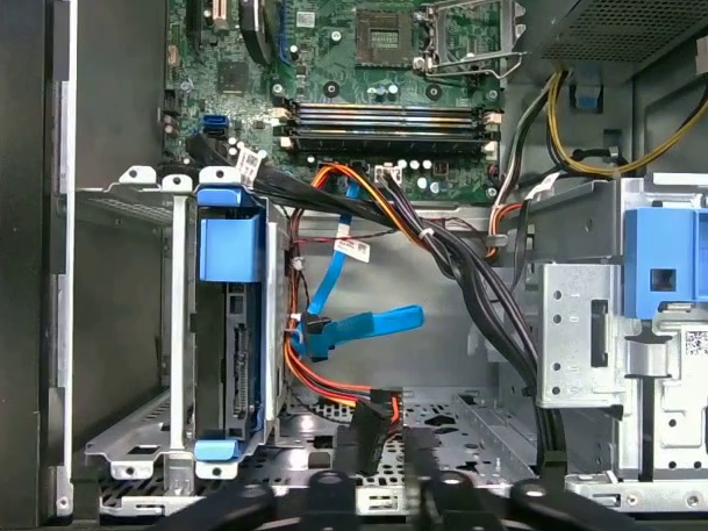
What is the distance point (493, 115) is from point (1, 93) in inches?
10.84

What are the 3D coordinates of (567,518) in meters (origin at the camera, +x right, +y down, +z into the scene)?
(0.046, 0.055, 0.098)

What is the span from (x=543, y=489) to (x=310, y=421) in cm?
19.7

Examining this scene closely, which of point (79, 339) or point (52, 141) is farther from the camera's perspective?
point (79, 339)

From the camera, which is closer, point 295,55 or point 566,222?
point 566,222

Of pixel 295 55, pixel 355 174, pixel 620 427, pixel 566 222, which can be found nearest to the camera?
pixel 620 427

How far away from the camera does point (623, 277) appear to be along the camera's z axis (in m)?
0.193

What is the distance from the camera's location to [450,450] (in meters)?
0.251

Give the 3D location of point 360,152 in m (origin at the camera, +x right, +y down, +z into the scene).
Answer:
(0.005, -0.080, 0.328)

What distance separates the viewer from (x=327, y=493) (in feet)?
0.342

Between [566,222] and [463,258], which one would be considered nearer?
[566,222]

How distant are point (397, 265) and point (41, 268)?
0.236 m

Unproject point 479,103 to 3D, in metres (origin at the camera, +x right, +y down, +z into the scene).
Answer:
(0.091, -0.116, 0.333)

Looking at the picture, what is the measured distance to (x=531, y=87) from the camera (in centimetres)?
35.1

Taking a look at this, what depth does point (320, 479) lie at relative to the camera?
0.113 metres

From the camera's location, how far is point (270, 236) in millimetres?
204

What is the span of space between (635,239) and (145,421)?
244 mm

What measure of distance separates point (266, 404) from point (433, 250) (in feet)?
0.438

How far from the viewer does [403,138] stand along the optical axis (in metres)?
0.307

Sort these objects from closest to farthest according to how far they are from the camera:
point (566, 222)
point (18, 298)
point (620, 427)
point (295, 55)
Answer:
point (18, 298), point (620, 427), point (566, 222), point (295, 55)

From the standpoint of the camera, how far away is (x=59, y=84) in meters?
0.179

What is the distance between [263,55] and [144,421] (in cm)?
22.9

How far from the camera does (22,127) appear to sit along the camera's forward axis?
0.569 ft
